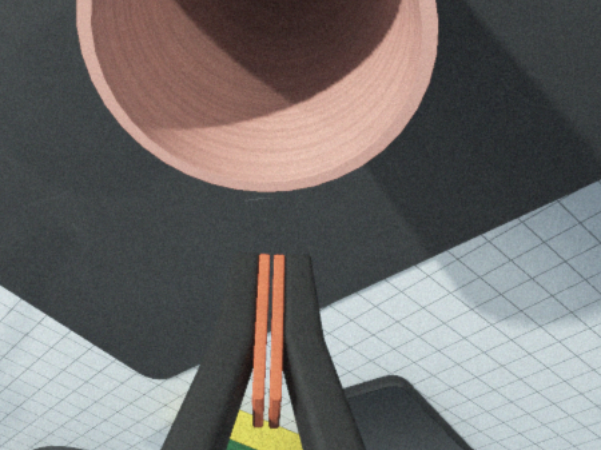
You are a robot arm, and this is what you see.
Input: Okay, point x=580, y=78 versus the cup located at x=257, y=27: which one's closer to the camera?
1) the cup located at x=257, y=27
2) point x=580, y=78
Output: 1)
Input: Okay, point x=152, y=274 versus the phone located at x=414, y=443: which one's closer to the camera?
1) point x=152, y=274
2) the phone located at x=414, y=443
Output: 1)
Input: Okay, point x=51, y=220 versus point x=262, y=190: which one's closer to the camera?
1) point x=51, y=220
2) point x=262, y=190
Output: 2)
